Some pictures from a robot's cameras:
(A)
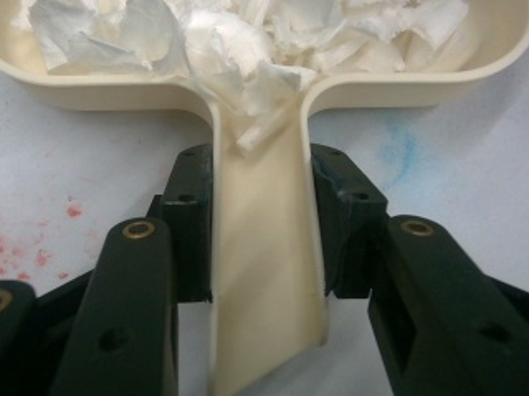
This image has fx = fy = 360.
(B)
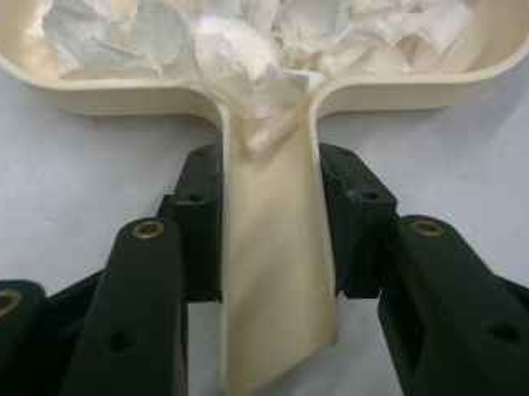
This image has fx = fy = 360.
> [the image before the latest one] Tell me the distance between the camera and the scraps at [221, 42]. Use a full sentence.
The scraps at [221, 42] are at a depth of 93 mm.
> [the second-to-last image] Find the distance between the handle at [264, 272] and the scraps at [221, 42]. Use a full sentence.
A straight line from the handle at [264, 272] to the scraps at [221, 42] would be 61 mm long.
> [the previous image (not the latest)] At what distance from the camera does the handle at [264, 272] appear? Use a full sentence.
The distance from the camera to the handle at [264, 272] is 90 mm.
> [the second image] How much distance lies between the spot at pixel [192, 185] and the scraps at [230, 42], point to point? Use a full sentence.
A string stretched from the spot at pixel [192, 185] to the scraps at [230, 42] would measure 45 mm.
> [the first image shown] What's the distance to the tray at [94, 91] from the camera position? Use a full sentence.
Looking through the camera, the tray at [94, 91] is about 93 mm away.
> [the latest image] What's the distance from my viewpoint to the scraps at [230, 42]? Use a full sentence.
From where the picture was taken, the scraps at [230, 42] are about 100 mm away.
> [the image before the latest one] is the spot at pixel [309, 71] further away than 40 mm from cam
yes
